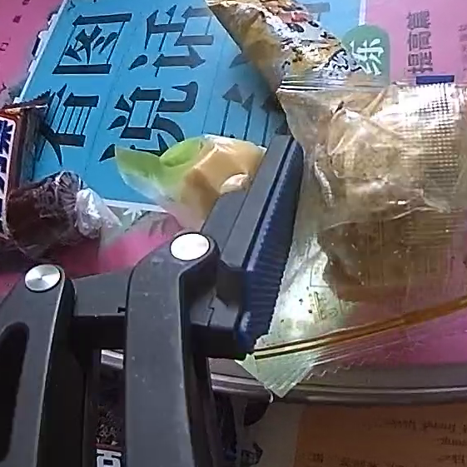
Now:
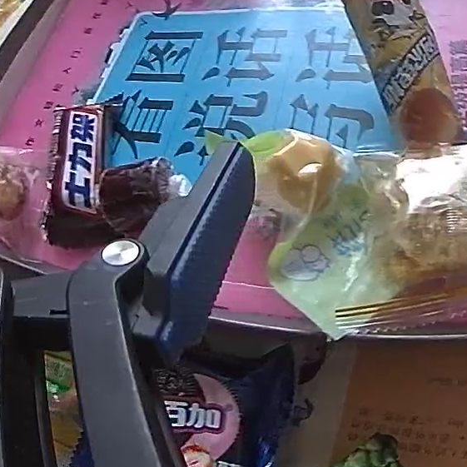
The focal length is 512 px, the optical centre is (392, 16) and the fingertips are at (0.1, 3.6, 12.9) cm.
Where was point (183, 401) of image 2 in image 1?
[113, 450]
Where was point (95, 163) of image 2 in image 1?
[8, 179]
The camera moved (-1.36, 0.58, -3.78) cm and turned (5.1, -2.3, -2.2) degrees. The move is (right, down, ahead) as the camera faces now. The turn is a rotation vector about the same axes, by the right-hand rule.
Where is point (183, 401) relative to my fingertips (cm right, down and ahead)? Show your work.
Match in image 1: (113, 450)
Lens distortion: too large to triangulate
Estimated depth ≈ 12.0 cm
Right of the camera ≈ -6.8 cm
Down from the camera ≈ 12.4 cm
Offset = (right, down, depth) - fingertips = (-6.8, 12.4, 12.0) - (0.1, 3.6, 12.9) = (-6.9, 8.8, -0.9) cm
Is that point where the fingertips would close? no
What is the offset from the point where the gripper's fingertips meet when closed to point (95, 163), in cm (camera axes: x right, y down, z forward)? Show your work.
Match in image 1: (8, 179)
Lens distortion: too large to triangulate
Estimated depth ≈ 19.0 cm
Right of the camera ≈ -13.0 cm
Down from the camera ≈ 6.4 cm
Offset = (right, down, depth) - fingertips = (-13.0, 6.4, 19.0) - (0.1, 3.6, 12.9) = (-13.1, 2.8, 6.1) cm
Is that point where the fingertips would close? no
